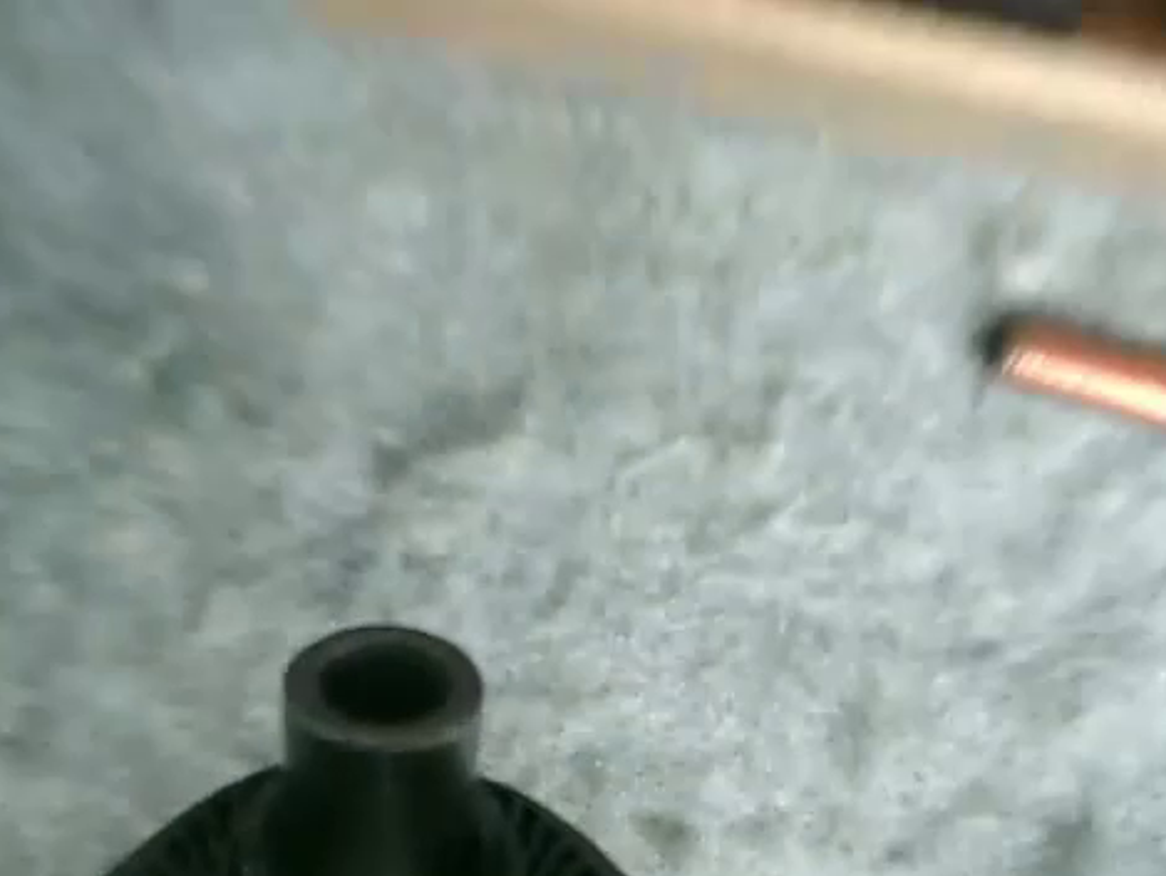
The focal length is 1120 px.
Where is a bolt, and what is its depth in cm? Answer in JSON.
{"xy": [1100, 375], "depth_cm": 16.2}
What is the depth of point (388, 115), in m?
0.161
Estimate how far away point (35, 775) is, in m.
0.200
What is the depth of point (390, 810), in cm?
10.7
